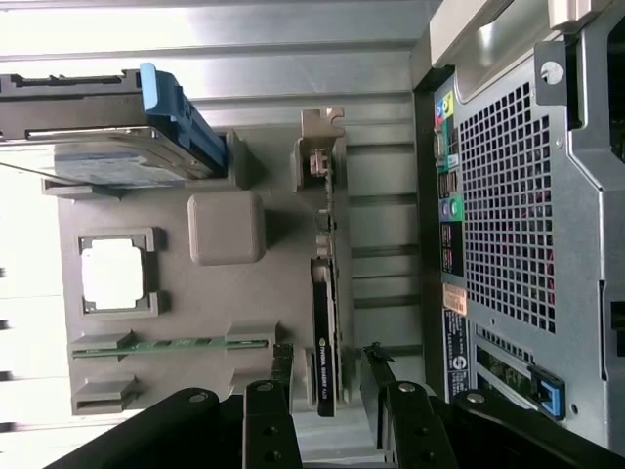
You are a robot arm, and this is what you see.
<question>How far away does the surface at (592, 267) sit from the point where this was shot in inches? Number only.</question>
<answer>5.4</answer>
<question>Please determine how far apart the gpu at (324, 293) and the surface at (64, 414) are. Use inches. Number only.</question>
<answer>9.5</answer>
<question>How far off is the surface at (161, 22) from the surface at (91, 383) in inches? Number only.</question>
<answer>10.9</answer>
